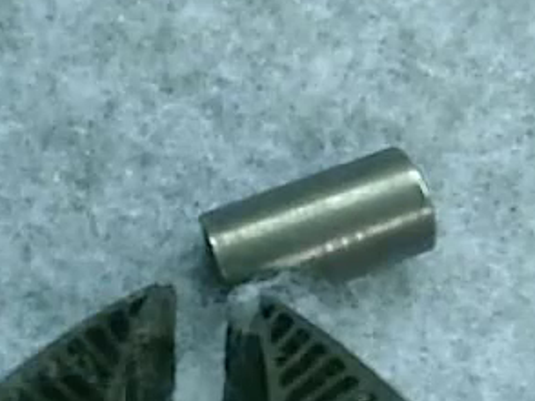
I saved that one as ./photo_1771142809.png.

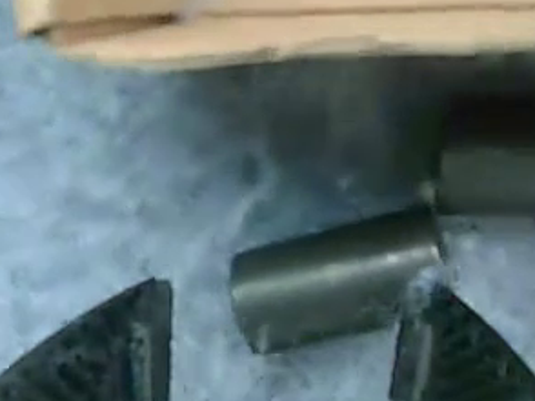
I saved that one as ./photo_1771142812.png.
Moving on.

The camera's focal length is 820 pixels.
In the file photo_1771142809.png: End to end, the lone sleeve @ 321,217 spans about 3.5 cm.
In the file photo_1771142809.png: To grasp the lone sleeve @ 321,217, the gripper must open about 1.7 cm.
